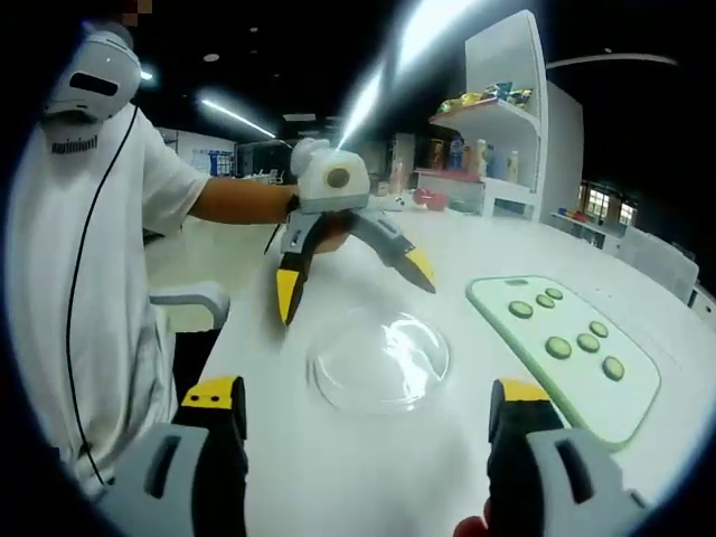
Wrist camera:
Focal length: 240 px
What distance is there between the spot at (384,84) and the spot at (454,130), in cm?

324

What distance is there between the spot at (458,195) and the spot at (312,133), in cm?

606

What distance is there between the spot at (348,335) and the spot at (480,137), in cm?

144

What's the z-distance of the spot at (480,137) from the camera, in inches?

45

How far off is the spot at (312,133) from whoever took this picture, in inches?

221

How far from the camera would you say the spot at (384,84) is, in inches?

134

